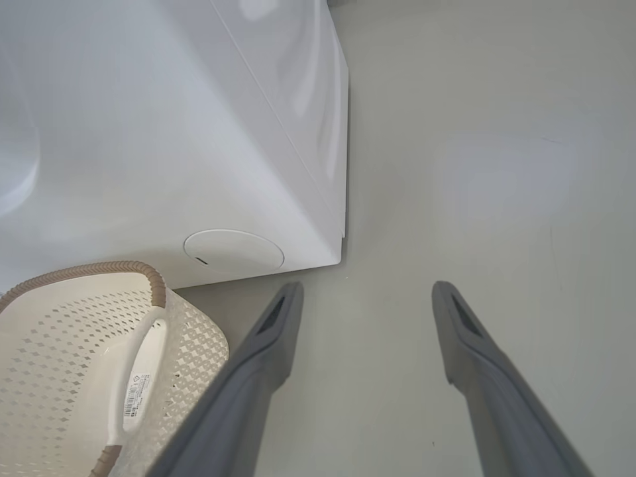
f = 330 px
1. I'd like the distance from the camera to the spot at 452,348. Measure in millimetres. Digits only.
78
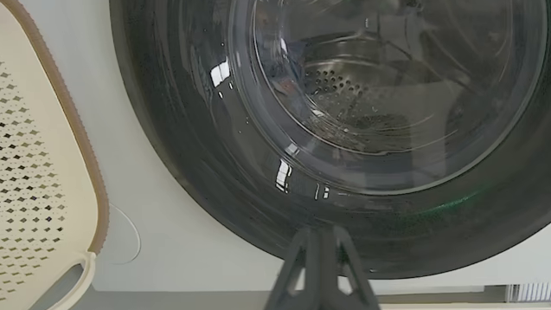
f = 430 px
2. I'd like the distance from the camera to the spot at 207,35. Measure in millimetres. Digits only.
387
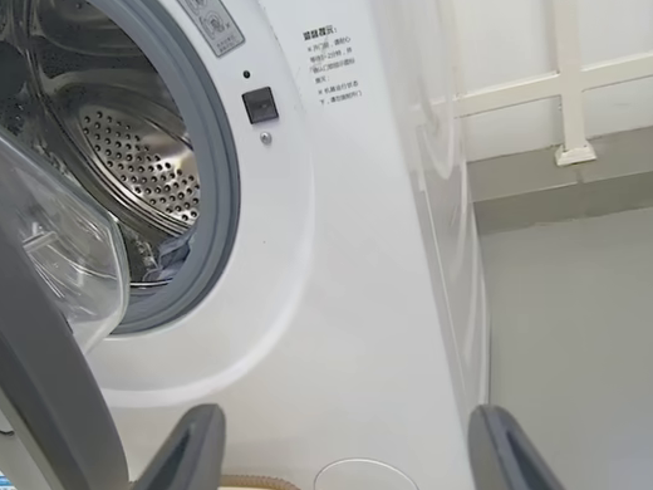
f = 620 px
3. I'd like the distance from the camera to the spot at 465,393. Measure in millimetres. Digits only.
548
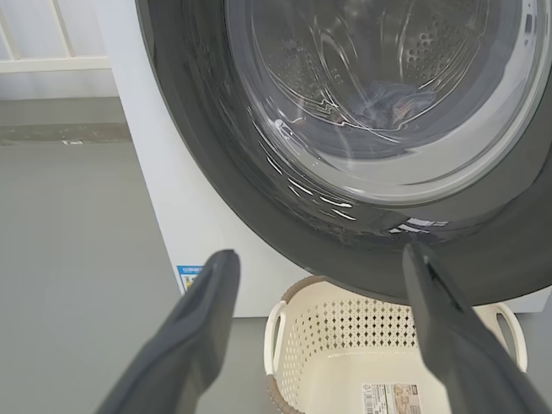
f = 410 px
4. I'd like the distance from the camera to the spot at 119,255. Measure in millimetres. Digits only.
836
